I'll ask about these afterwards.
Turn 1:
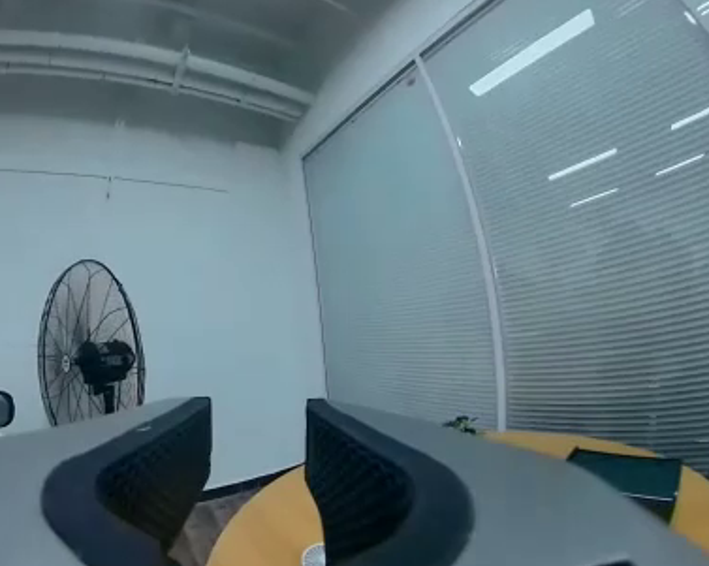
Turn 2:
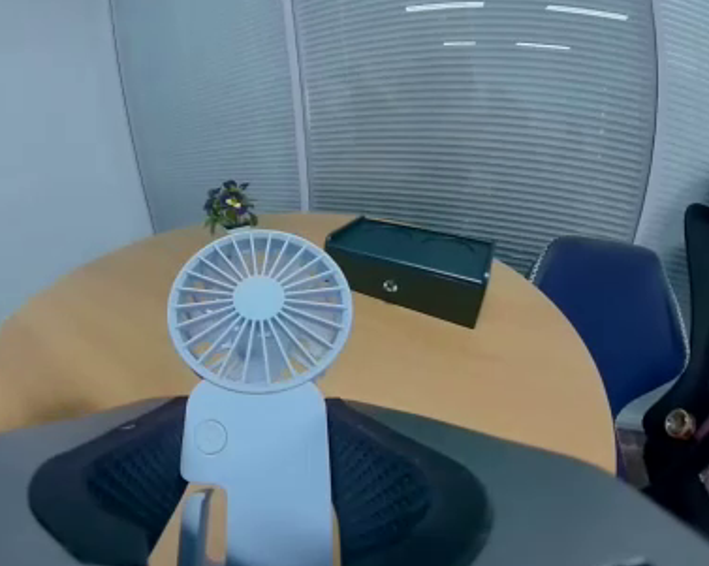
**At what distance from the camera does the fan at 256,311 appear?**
Around 0.11m

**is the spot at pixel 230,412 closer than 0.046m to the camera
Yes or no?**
No

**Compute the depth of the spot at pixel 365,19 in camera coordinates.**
Around 0.69m

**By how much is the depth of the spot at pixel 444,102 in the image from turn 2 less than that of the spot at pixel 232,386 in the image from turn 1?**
0.89m

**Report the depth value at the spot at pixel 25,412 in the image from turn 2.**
Around 0.18m

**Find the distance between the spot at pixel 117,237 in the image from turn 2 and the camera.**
Around 1.35m

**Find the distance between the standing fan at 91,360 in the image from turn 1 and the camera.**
Around 0.73m

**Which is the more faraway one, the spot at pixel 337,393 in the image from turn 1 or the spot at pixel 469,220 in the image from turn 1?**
The spot at pixel 337,393 in the image from turn 1

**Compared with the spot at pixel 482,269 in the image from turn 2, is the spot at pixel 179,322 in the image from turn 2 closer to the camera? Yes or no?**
Yes

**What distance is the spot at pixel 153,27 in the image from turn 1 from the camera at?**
Around 1.40m

